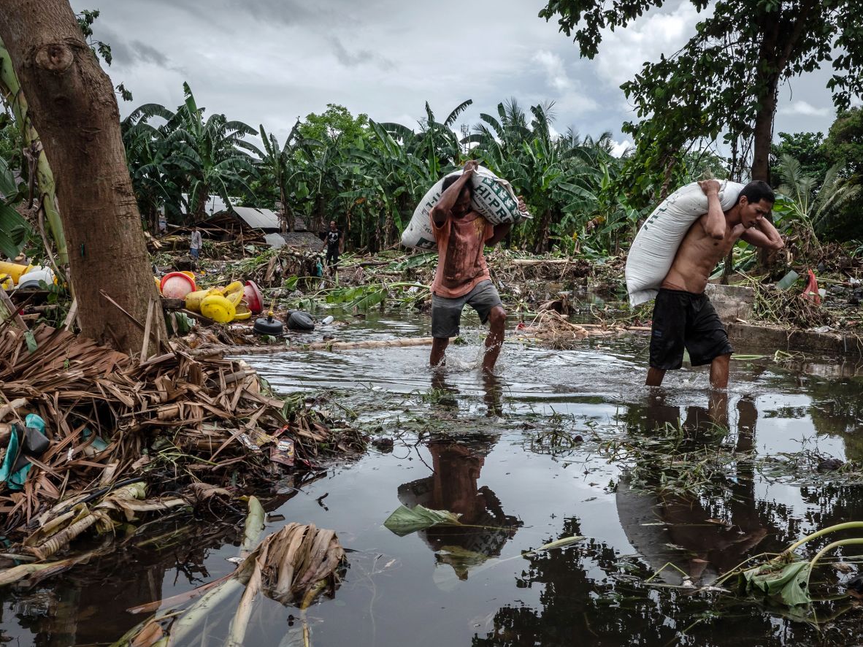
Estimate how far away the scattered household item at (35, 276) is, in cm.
775.0
